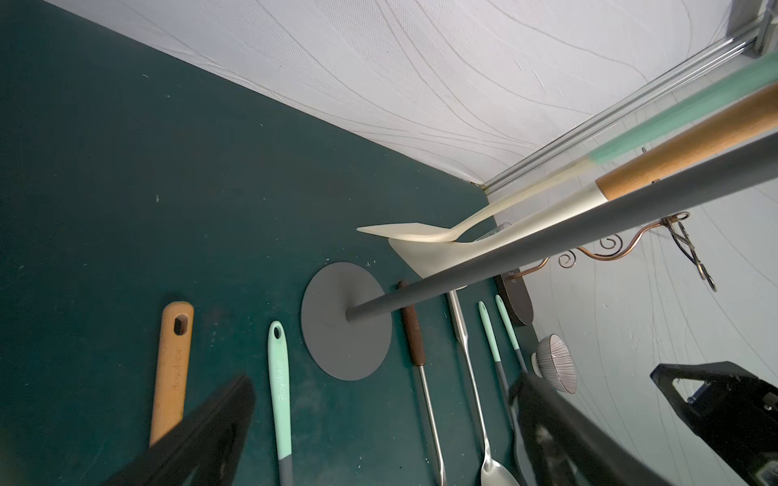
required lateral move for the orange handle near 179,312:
left
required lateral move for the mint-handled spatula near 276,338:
left
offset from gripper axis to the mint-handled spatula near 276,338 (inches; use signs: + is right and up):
[-4, -5]
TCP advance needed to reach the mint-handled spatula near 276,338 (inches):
6
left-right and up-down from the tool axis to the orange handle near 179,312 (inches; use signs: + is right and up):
[-7, -3]
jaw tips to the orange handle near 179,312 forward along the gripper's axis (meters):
0.12
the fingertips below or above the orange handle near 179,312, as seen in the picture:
below
